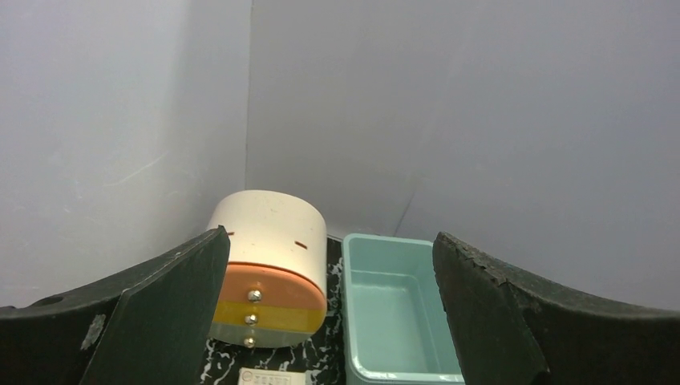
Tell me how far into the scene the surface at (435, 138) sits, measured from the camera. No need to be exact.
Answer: About 71 cm from the camera.
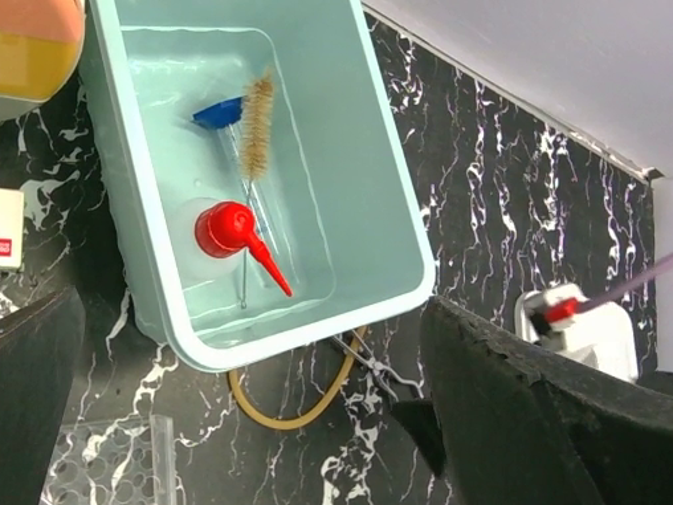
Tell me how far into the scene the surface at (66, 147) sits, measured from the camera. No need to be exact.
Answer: About 44 cm from the camera.
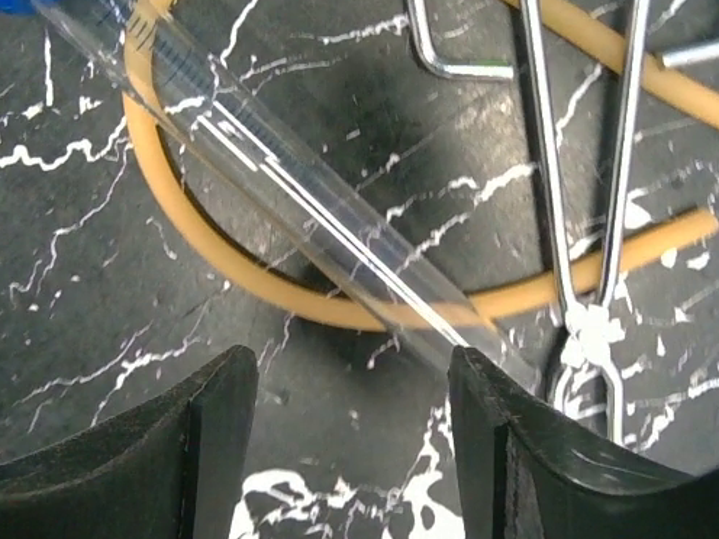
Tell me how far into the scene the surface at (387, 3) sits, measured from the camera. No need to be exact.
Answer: About 16 cm from the camera.
